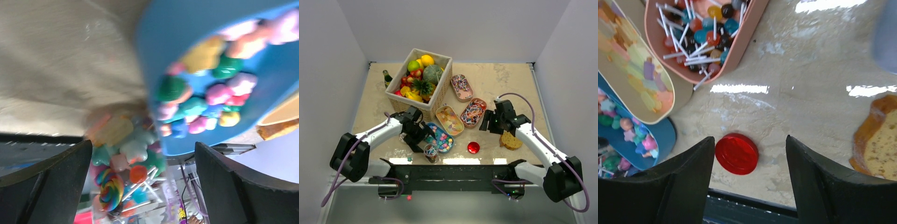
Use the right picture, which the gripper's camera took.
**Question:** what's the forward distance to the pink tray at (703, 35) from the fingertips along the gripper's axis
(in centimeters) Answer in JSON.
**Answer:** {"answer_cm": 10.8}

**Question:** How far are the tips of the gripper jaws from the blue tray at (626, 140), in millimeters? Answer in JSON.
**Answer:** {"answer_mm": 284}

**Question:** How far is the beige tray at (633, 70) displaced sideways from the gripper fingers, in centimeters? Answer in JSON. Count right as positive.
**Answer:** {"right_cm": -17.1}

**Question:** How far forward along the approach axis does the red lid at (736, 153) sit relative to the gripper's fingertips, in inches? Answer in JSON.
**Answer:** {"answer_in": 1.8}

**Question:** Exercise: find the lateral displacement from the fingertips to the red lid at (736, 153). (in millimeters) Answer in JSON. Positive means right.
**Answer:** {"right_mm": -19}

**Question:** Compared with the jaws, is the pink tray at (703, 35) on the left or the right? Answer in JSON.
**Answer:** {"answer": "left"}

